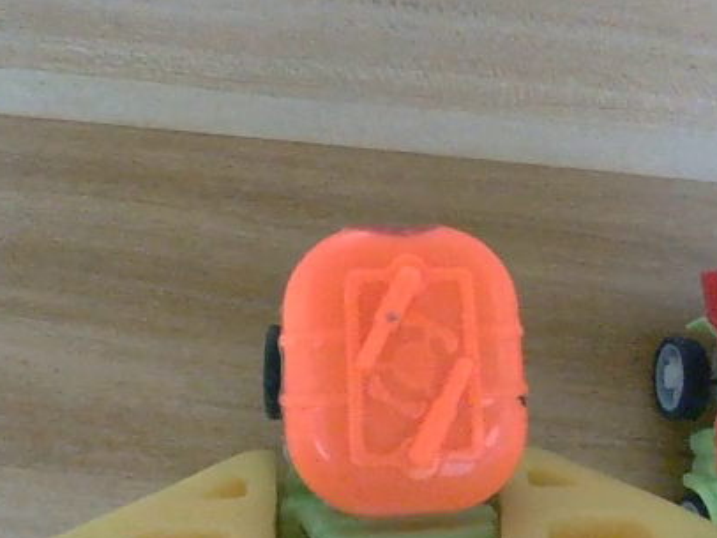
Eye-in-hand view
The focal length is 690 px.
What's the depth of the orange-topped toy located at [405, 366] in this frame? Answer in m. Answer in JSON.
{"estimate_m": 0.065}
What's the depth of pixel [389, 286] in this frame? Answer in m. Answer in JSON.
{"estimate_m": 0.067}
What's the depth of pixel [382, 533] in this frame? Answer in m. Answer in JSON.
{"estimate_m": 0.067}
